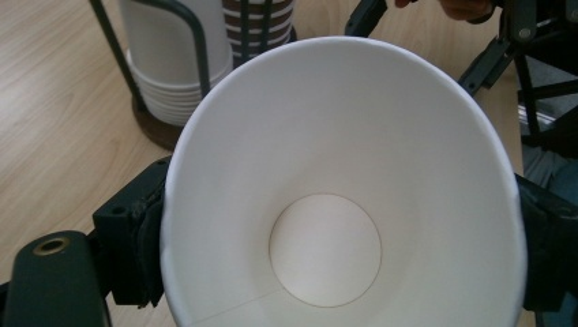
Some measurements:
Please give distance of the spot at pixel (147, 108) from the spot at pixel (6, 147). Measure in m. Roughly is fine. Around 0.11 meters.
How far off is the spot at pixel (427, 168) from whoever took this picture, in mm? Around 88 millimeters.
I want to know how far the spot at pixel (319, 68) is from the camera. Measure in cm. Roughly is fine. Around 9 centimeters.
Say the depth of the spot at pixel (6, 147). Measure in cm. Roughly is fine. Around 23 centimeters.
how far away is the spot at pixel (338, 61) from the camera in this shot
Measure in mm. Around 84 millimeters.
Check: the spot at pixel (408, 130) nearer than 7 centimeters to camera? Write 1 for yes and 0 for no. 0
